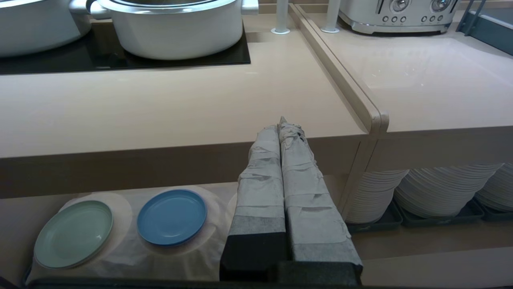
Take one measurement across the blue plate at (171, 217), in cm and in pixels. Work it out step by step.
Physical size ≈ 19.0 cm
Edges: (138, 217), (205, 217)
Size in the image = 205 − 138 = 67 px
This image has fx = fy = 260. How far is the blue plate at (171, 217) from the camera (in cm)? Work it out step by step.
Distance from the camera = focal length × physical size ÷ size in the image = 260 × 19.0 ÷ 67 = 73.7 cm
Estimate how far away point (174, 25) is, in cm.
51.9
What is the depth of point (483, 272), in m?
0.849
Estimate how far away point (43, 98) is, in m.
0.470
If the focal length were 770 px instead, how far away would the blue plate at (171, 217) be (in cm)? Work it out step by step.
Distance from the camera = focal length × physical size ÷ size in the image = 770 × 19.0 ÷ 67 = 218.4 cm
